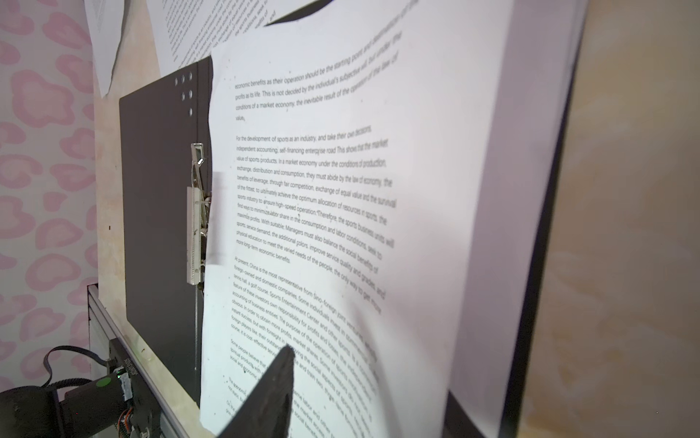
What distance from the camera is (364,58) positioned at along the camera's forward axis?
0.368 feet

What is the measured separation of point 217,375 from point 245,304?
0.08 meters

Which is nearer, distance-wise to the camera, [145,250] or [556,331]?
[556,331]

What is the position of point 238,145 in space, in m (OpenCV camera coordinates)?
(-0.078, -0.050, 0.175)

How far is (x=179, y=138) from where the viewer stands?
24.0 centimetres

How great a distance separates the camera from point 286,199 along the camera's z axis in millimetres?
150

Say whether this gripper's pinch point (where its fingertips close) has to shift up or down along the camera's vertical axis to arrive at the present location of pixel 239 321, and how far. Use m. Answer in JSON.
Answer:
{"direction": "down", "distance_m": 0.023}

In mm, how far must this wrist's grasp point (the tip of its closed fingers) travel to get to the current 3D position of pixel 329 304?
40

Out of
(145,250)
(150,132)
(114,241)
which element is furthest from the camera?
(114,241)

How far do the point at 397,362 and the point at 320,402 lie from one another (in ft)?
0.21

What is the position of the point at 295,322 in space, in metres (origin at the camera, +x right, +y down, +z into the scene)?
(-0.032, 0.059, 0.151)

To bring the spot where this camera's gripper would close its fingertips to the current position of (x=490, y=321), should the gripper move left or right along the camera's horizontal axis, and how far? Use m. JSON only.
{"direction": "right", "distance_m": 0.054}

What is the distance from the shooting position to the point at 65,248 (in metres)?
0.51

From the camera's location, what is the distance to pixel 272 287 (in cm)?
16.4

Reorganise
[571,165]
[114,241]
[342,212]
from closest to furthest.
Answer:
[571,165] < [342,212] < [114,241]

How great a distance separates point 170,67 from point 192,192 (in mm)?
162

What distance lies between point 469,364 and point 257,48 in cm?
20.0

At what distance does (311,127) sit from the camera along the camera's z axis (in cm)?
13.4

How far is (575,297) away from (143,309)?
0.44 m

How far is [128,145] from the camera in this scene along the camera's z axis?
0.33 metres

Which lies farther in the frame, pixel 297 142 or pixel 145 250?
pixel 145 250

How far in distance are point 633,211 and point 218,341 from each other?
255 millimetres

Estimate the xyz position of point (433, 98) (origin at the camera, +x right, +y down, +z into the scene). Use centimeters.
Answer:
(3.3, -4.4, 9.4)

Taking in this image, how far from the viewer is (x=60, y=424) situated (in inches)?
11.55

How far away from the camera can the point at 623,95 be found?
71mm

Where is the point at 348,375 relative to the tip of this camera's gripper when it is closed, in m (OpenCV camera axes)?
(0.001, 0.025, 0.033)

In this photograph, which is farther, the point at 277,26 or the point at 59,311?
the point at 59,311
